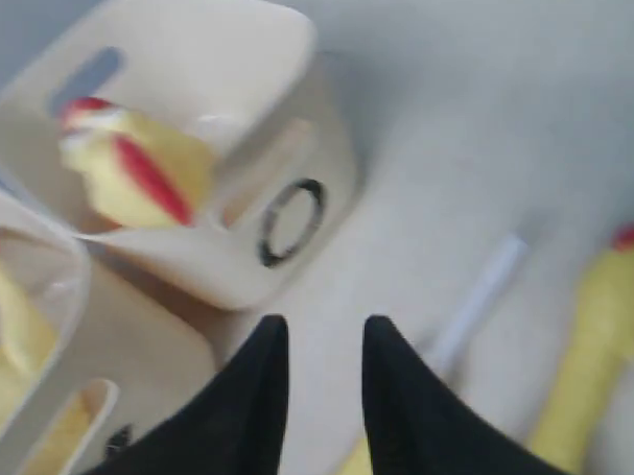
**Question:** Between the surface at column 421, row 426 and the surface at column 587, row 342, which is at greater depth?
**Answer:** The surface at column 587, row 342.

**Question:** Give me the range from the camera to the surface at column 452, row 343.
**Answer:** About 312 mm.

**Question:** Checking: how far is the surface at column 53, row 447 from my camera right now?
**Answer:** About 269 mm.

